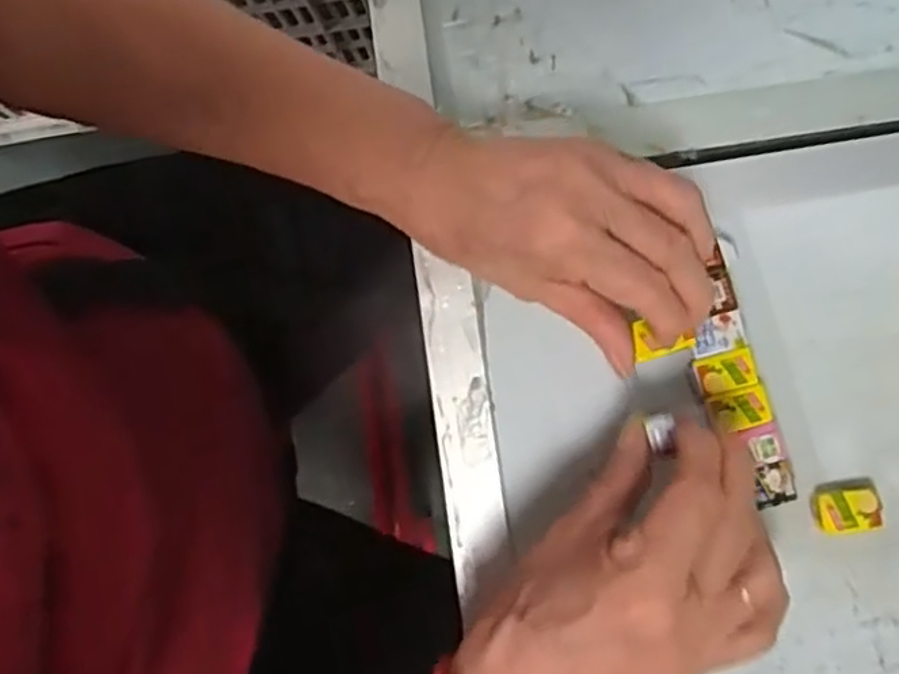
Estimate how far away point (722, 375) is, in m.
0.351
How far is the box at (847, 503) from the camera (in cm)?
34.6
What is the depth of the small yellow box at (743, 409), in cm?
35.2
